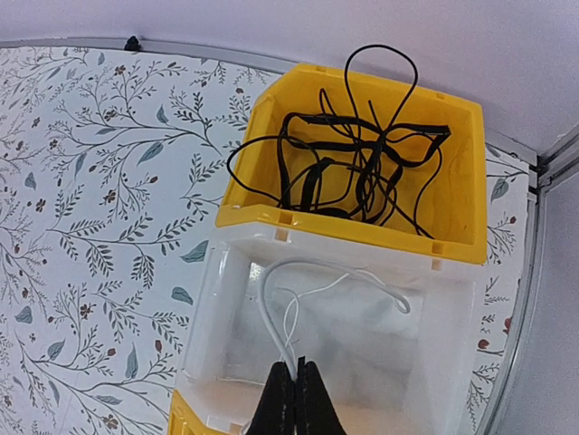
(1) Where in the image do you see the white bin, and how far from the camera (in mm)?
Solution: (213, 308), 189 millimetres
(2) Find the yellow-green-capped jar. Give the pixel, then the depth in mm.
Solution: no yellow-green-capped jar in view
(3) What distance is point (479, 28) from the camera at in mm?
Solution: 195 millimetres
